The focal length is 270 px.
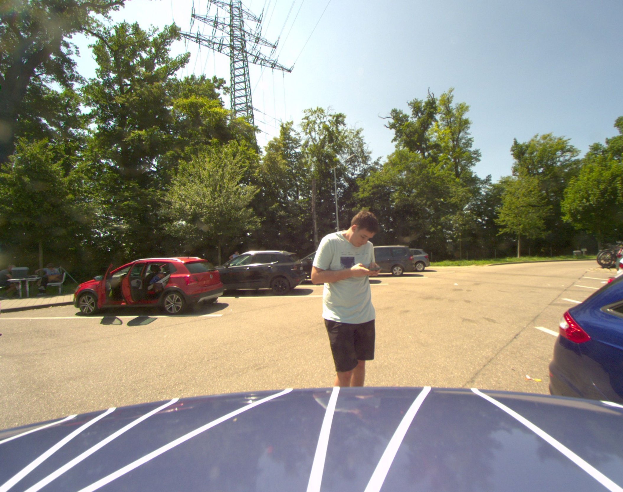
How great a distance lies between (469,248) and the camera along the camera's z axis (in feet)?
111

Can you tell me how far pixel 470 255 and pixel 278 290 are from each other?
3124 cm

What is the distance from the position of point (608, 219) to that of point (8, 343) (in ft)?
120

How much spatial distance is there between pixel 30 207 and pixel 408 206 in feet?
91.9

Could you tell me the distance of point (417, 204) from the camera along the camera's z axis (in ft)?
86.5

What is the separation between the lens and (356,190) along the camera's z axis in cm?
2969

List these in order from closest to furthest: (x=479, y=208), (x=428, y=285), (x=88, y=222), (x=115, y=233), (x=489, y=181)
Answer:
1. (x=428, y=285)
2. (x=88, y=222)
3. (x=115, y=233)
4. (x=479, y=208)
5. (x=489, y=181)

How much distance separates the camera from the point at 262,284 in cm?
969

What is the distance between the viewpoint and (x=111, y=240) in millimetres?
21525

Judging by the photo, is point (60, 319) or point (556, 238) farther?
point (556, 238)

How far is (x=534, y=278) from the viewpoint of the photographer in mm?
11882

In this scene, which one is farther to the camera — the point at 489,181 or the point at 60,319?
the point at 489,181

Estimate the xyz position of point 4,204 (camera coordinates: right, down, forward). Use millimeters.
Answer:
(-12804, -1713, 12728)

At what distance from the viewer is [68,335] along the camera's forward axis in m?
6.35

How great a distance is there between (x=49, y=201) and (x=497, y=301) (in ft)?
59.5

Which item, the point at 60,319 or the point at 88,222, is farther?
the point at 88,222

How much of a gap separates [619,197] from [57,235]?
39.2 metres

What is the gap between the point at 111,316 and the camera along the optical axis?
8.15 metres

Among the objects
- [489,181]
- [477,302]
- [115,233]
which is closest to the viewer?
[477,302]

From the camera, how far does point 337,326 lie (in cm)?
204

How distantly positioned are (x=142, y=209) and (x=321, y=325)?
2477 centimetres

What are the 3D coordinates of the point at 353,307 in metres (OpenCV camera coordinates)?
(0.34, 0.48, 2.07)

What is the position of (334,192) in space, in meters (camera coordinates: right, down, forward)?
(2.65, -5.70, 28.67)
